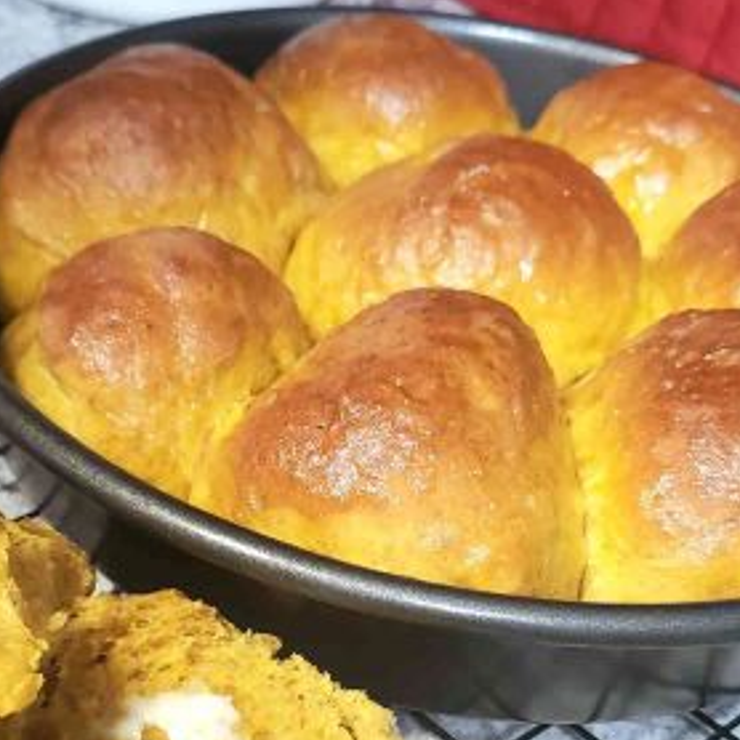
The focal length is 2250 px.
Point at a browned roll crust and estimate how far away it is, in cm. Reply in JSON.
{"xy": [413, 451], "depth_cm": 35.6}
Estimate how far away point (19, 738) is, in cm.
33.2
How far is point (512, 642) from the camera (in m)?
0.339
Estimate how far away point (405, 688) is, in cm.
36.0
